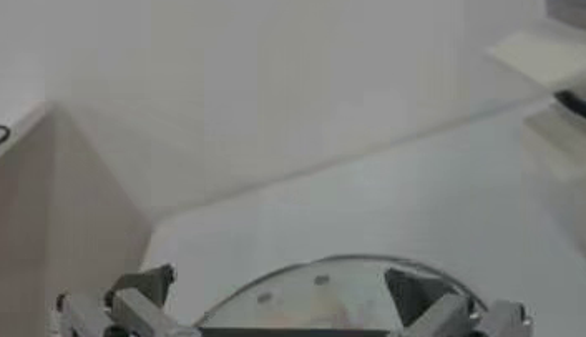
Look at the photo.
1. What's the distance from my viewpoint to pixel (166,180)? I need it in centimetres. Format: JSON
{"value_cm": 69.9}
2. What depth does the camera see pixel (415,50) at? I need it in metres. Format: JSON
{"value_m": 0.630}
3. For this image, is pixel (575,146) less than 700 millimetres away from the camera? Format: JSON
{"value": true}
